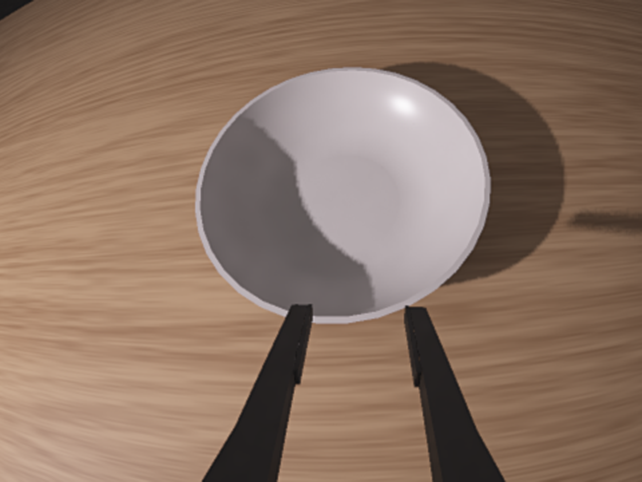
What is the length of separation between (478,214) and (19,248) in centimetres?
36.4

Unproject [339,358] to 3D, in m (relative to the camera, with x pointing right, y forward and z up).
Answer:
(0.009, 0.204, -0.063)

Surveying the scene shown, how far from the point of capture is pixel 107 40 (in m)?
0.38

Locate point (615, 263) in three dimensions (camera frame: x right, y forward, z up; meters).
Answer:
(0.184, 0.195, -0.014)

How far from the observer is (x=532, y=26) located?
0.29m

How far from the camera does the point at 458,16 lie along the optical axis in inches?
11.87

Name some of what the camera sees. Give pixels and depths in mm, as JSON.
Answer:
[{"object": "bowl", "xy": [343, 194], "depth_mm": 239}]

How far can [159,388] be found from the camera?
21.3 cm

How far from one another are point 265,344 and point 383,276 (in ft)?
0.25

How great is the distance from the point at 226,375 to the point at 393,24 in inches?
12.13

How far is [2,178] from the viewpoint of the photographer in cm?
32.5

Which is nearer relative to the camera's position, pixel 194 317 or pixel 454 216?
pixel 454 216

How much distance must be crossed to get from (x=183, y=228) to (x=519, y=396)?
0.759 feet

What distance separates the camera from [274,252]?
0.23 meters

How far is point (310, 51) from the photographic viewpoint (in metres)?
0.30

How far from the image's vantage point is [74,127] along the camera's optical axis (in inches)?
12.81
